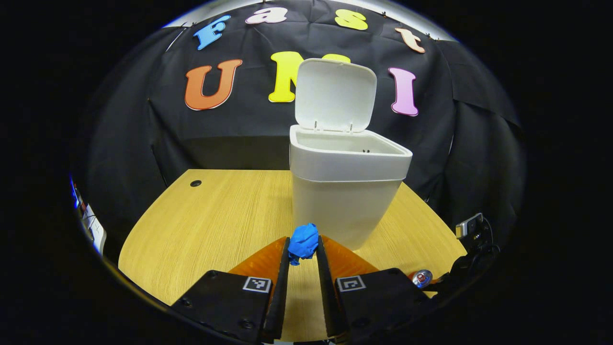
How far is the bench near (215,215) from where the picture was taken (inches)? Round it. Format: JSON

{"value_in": 15}

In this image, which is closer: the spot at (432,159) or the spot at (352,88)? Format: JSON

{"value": "spot at (352,88)"}

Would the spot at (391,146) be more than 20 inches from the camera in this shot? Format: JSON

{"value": false}

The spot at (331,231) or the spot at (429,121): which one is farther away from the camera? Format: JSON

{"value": "spot at (429,121)"}

